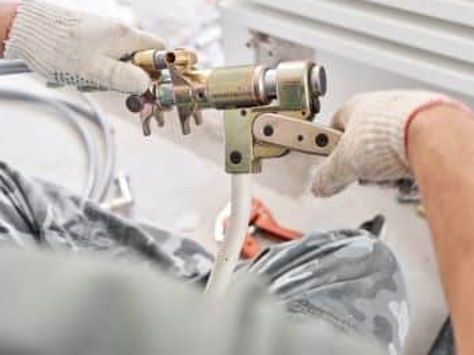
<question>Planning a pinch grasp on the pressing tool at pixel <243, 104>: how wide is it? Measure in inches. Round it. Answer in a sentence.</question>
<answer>The real-world width of the pressing tool at pixel <243, 104> is close to 4 inches.</answer>
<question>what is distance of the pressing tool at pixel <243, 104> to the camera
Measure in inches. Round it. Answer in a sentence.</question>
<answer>The distance between the camera and the pressing tool at pixel <243, 104> comes out to 30 inches.</answer>
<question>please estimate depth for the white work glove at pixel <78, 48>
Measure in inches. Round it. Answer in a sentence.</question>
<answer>The camera sees the white work glove at pixel <78, 48> at a depth of 33 inches.</answer>
